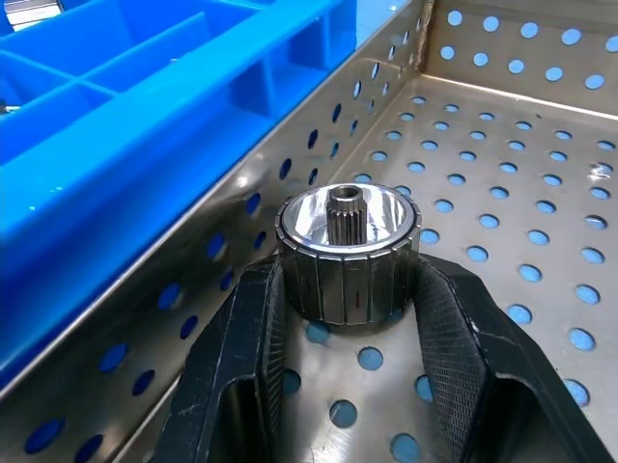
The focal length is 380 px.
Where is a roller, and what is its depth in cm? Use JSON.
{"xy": [346, 253], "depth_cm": 8.4}
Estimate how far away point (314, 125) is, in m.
0.11
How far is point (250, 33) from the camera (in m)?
0.09
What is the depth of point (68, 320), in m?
0.06
